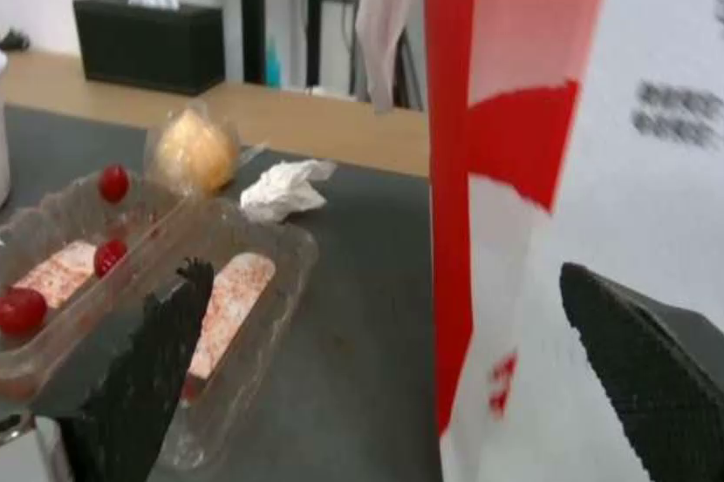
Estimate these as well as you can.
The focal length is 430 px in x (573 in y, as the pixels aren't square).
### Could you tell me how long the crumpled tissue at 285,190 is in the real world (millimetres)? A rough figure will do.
I'd put the crumpled tissue at 285,190 at 99 mm.

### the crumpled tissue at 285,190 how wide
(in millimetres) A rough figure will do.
I'd estimate 52 mm.

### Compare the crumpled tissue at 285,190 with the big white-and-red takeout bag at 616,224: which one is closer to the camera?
The big white-and-red takeout bag is closer.

